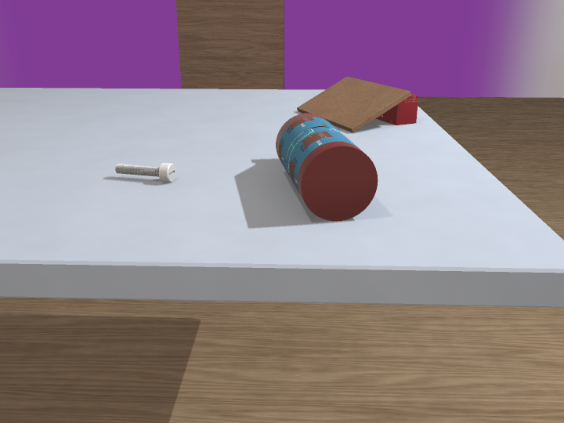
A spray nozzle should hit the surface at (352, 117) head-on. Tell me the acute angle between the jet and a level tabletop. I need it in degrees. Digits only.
64
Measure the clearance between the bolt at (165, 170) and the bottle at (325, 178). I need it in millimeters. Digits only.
103
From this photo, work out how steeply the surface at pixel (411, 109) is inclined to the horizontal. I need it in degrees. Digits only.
90
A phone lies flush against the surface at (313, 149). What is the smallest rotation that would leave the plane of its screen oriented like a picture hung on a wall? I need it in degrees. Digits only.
54
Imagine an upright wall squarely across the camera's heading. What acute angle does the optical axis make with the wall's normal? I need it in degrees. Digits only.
21
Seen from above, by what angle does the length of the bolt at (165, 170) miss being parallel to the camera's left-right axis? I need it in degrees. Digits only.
14
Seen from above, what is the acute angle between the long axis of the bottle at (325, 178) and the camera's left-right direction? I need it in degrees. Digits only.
81
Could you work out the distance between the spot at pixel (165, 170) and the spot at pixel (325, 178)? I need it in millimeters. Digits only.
177
